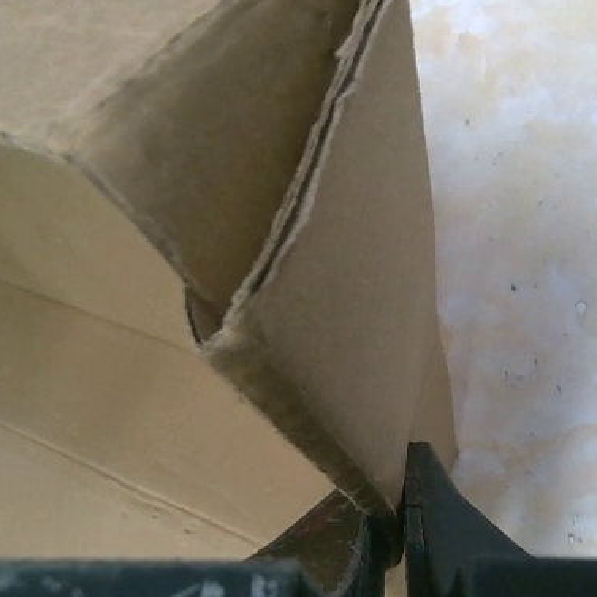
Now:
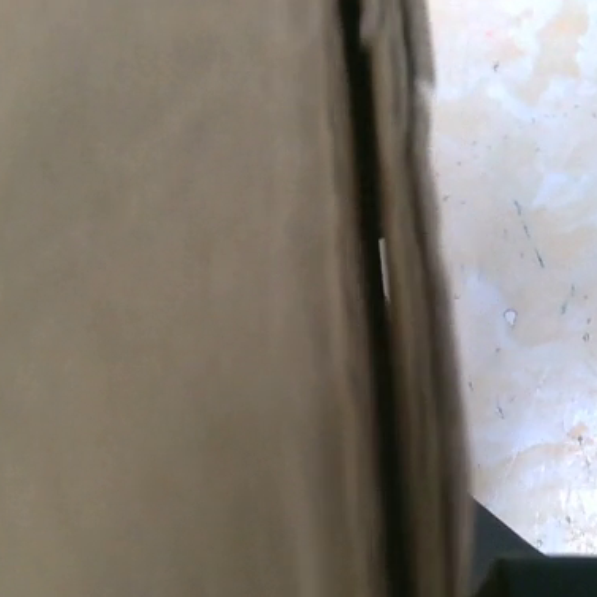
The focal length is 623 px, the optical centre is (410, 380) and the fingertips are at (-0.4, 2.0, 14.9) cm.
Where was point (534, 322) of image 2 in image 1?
out of view
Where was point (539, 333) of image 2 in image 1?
out of view
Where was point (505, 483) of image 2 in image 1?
[553, 457]
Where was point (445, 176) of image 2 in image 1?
[541, 184]
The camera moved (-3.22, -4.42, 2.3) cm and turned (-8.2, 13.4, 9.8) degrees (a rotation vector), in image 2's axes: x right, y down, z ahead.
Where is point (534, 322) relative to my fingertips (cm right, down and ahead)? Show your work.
Match in image 1: out of view, so can't triangulate
Estimated depth: about 20.5 cm
Right of the camera = (x - centre x) * depth / focal length = (534 - 410) * 20.5 / 623 = 4.1 cm
Down from the camera = (y - centre y) * depth / focal length = (322 - 380) * 20.5 / 623 = -1.9 cm
From the fingertips = (right, down, depth) - fingertips = (4.1, -1.9, 20.5) - (-0.4, 2.0, 14.9) = (4.5, -3.9, 5.6) cm
Between the fingers? no
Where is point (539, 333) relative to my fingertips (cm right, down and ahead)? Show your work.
Match in image 1: out of view, so can't triangulate
Estimated depth: about 20.5 cm
Right of the camera = (x - centre x) * depth / focal length = (539 - 410) * 20.5 / 623 = 4.2 cm
Down from the camera = (y - centre y) * depth / focal length = (333 - 380) * 20.5 / 623 = -1.5 cm
From the fingertips = (right, down, depth) - fingertips = (4.2, -1.5, 20.5) - (-0.4, 2.0, 14.9) = (4.6, -3.5, 5.6) cm
Between the fingers? no
